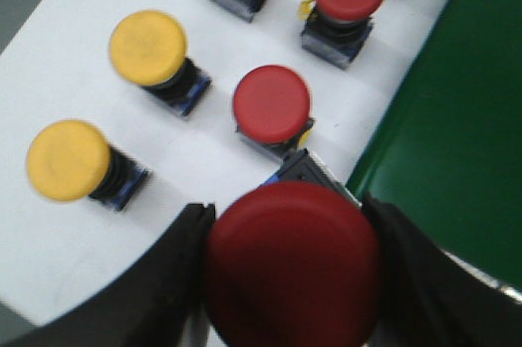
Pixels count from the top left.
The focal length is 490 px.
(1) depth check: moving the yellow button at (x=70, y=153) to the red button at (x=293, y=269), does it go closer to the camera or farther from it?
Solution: closer
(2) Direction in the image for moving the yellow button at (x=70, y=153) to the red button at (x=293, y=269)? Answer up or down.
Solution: down
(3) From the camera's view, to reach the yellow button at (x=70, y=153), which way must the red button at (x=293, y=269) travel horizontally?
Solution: left
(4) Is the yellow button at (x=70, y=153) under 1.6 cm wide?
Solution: no
